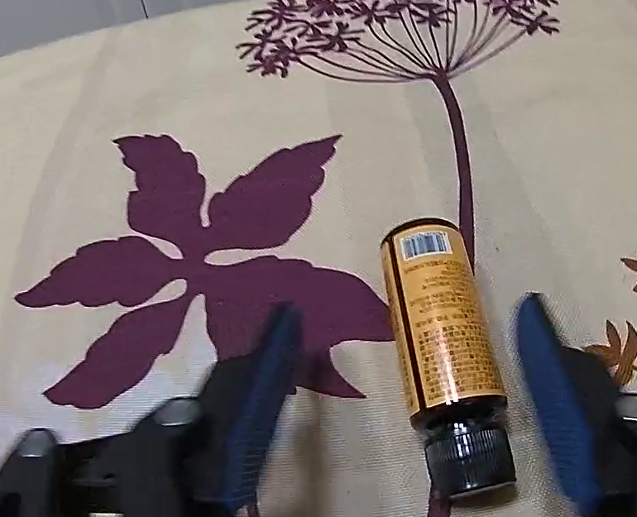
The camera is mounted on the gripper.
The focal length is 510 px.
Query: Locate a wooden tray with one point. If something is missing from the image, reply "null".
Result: null
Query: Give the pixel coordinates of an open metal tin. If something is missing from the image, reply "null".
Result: null
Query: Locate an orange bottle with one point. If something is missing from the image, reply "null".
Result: x=442, y=335
